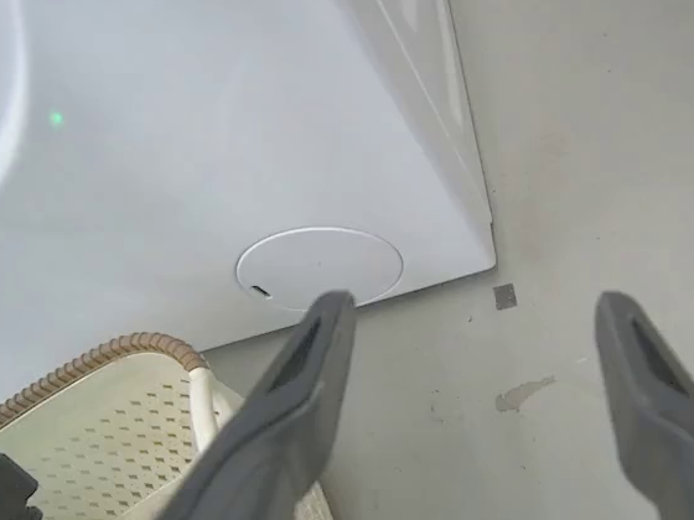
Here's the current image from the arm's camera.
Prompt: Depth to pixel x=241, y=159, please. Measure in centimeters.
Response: 37.2 centimeters

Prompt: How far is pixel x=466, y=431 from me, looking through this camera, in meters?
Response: 0.455 meters

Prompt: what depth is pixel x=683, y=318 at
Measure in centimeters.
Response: 41.5 centimeters

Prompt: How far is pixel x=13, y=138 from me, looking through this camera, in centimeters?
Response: 36.1 centimeters

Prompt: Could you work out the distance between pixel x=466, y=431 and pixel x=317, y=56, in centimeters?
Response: 28.8 centimeters

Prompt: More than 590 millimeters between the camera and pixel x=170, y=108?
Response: no

